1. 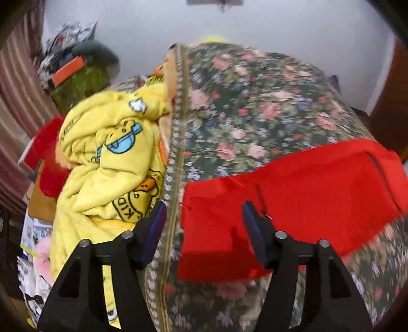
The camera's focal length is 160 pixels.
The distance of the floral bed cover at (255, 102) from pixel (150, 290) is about 47.6 centimeters.
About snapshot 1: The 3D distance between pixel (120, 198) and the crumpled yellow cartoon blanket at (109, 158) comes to 7.0 centimeters.
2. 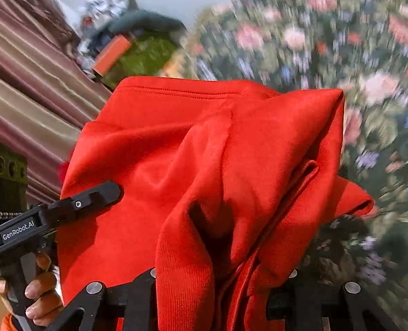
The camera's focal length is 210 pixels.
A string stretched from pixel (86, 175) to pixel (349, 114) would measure 27.0 centimeters.
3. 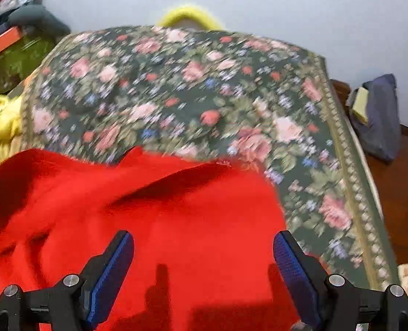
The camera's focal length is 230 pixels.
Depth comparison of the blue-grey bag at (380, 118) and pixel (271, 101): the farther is the blue-grey bag at (380, 118).
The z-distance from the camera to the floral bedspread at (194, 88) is 36.9 centimeters.
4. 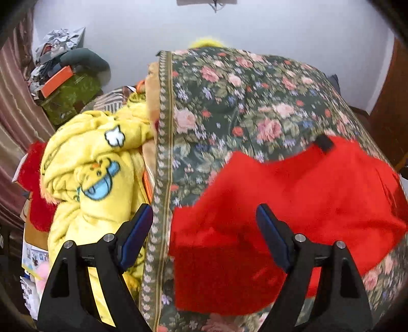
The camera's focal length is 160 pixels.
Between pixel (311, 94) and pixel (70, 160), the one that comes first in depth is pixel (70, 160).
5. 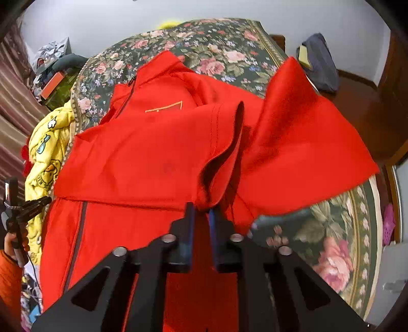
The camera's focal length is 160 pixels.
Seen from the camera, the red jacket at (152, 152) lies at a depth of 14.9 centimeters.
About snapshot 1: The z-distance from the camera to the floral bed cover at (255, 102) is 39.1 centimeters.
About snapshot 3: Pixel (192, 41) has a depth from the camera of 48.0 centimeters.
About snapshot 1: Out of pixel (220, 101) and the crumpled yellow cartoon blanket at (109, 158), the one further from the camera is pixel (220, 101).
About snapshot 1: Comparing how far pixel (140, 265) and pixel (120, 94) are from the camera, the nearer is pixel (140, 265).
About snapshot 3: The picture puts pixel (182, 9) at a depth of 98.6 centimeters.
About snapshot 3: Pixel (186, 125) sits 32.7 centimeters from the camera.
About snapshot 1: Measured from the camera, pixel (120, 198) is 20.7 centimeters away.
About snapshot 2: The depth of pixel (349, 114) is 19.1 centimeters.
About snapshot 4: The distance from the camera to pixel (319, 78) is 36.7 centimeters.
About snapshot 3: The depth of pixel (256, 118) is 34.7 centimeters.
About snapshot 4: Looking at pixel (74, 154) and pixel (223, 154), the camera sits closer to pixel (74, 154).
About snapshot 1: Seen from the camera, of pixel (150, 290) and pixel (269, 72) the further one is pixel (269, 72).
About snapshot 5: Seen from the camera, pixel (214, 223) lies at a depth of 9.3 centimeters.
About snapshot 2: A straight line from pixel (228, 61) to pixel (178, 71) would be 8.2 centimeters long.
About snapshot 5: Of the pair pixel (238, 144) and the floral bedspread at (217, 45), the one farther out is the floral bedspread at (217, 45).
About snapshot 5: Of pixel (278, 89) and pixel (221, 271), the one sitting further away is pixel (278, 89).
